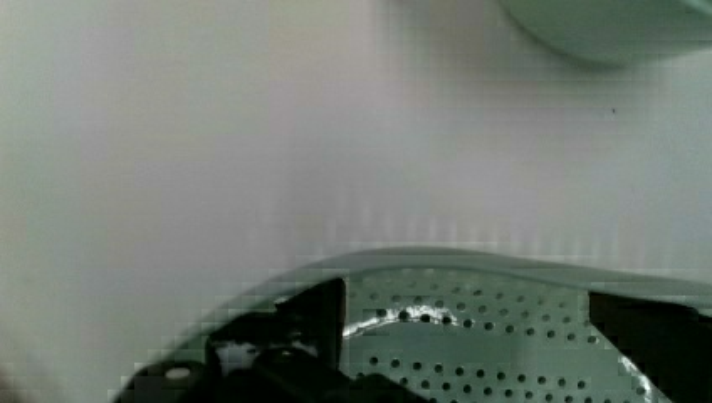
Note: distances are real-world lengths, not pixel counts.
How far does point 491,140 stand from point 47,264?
181 millimetres

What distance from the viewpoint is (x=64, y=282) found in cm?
20.3

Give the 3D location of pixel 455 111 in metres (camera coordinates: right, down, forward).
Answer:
(0.036, -0.033, 0.204)

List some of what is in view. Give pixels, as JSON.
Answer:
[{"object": "perforated bowl", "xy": [487, 353]}]

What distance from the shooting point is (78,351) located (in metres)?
0.202

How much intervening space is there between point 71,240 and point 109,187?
1.02 inches

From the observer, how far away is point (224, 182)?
200mm

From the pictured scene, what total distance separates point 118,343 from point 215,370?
0.123 meters

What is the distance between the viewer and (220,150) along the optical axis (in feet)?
0.655

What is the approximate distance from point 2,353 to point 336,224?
14.2 cm

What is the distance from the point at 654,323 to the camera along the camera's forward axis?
13.6 centimetres

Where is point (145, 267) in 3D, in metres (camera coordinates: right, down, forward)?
(-0.084, 0.028, 0.201)

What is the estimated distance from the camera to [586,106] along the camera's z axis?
20.7 cm

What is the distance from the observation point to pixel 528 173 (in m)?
0.208

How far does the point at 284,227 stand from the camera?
200mm
